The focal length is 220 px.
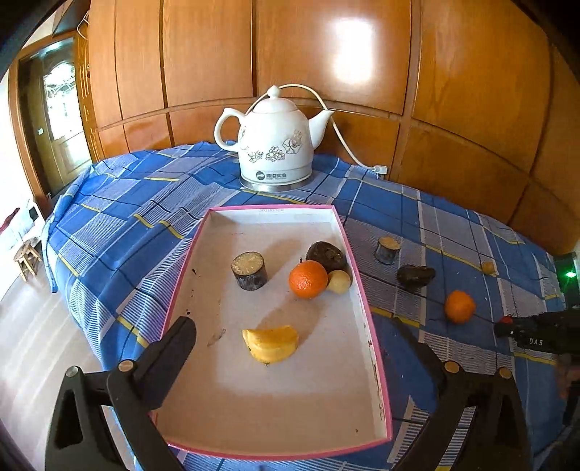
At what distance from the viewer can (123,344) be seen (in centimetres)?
18.7

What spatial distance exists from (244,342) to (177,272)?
0.124 metres

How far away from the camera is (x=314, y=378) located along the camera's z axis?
0.571 ft

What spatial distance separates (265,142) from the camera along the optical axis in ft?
1.151

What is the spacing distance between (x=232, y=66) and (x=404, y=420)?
0.776 metres

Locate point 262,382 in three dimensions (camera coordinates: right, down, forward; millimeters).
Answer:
(-23, 113, 171)

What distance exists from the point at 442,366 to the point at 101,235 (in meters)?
0.510

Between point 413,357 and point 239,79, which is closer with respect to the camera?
point 413,357

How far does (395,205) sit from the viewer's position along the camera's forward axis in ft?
1.283

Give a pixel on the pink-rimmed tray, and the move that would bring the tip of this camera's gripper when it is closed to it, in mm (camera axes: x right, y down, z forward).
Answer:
(357,275), offset (72, -11, 93)

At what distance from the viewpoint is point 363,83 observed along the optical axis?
0.373 metres

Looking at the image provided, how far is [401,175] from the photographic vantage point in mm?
482

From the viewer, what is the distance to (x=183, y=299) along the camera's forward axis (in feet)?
0.719

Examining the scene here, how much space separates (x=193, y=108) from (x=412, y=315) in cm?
79.2

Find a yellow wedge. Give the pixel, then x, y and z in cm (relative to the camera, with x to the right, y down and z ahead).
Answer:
(270, 343), at (-1.5, 7.4, 17.1)

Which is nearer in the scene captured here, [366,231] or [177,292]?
[177,292]

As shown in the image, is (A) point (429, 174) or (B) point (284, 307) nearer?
(B) point (284, 307)

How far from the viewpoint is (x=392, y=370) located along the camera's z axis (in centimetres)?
17.8

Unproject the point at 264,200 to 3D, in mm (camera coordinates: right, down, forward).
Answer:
(-42, -91, 384)
